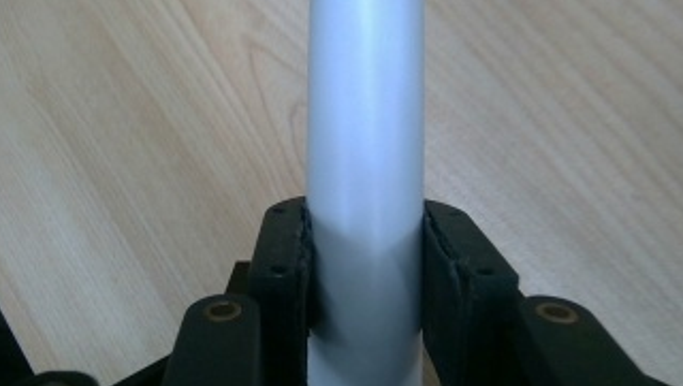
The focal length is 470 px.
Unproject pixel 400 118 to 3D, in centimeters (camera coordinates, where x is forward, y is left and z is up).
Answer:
(9.0, -1.1, 1.4)

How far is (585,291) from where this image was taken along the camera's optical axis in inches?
5.35

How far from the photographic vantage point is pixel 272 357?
0.247 ft

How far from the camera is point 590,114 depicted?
145 mm

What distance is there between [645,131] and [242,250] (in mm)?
129

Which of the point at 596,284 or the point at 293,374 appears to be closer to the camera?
the point at 293,374

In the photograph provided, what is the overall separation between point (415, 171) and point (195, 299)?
93 mm

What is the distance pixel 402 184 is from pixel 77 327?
0.13m

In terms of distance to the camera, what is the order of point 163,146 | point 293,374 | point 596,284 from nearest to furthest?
1. point 293,374
2. point 596,284
3. point 163,146

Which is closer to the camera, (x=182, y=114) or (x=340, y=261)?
(x=340, y=261)

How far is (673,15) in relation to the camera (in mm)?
147

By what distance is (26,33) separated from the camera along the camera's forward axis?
0.17 meters

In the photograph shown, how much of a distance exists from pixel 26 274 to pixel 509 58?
179 mm

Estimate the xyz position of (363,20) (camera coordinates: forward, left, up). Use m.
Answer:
(0.088, -0.004, 0.032)

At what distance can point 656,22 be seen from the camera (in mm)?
147

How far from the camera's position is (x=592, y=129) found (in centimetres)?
14.4

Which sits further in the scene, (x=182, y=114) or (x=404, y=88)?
(x=182, y=114)

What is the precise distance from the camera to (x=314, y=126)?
0.305 ft

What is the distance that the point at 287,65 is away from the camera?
15.9 cm

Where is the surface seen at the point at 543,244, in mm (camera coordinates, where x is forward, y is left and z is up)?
(140, -60, -15)

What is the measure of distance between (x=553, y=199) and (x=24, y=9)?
8.01 inches

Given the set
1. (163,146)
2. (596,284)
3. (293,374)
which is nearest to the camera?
(293,374)

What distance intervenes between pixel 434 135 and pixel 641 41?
69mm
